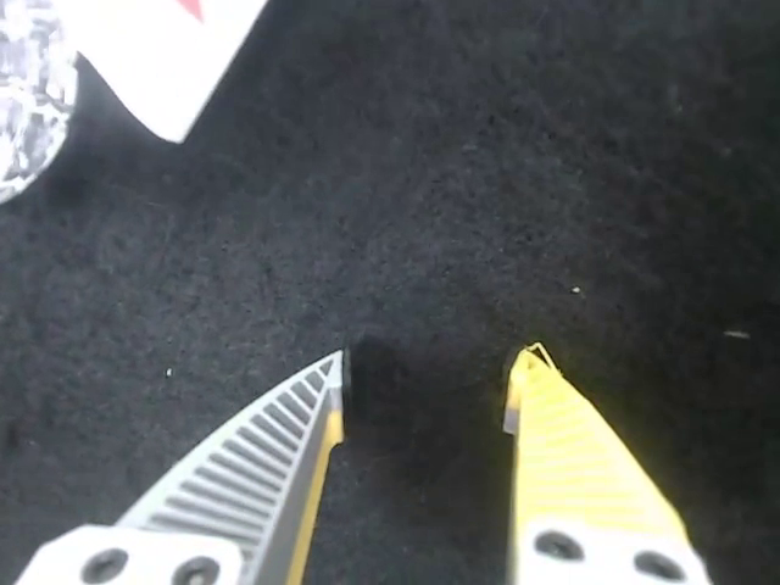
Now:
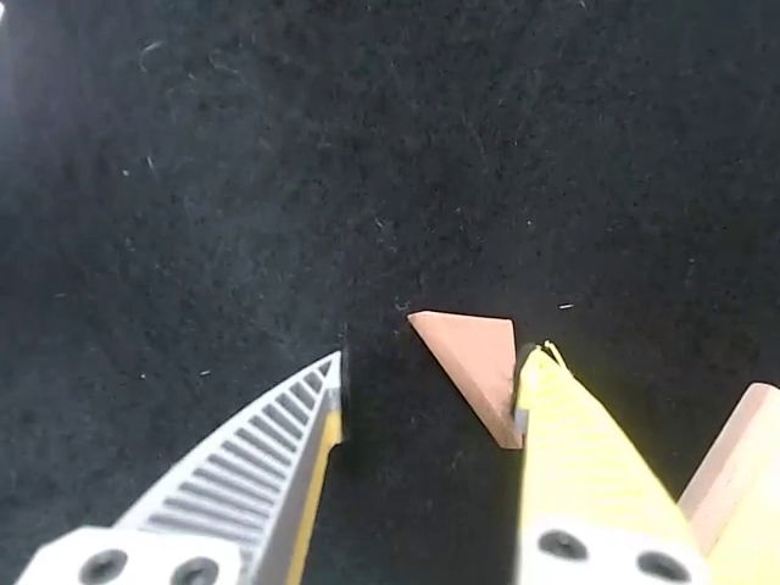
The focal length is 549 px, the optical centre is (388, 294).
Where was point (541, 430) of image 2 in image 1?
on the gripper
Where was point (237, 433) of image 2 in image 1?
on the gripper
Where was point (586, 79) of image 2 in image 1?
out of view
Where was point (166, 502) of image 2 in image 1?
on the gripper
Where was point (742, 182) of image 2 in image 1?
out of view
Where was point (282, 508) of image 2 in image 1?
on the gripper
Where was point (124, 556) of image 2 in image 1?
on the gripper
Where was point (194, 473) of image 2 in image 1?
on the gripper
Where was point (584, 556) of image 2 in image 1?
on the gripper
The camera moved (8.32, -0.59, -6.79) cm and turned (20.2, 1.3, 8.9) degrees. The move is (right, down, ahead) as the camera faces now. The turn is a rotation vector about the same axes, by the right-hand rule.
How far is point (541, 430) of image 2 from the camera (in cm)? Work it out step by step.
In image 1: it moves with the camera, so can't triangulate
Depth by eye ≈ 10.6 cm
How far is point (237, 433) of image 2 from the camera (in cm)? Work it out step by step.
In image 1: it moves with the camera, so can't triangulate
Depth by eye ≈ 10.4 cm
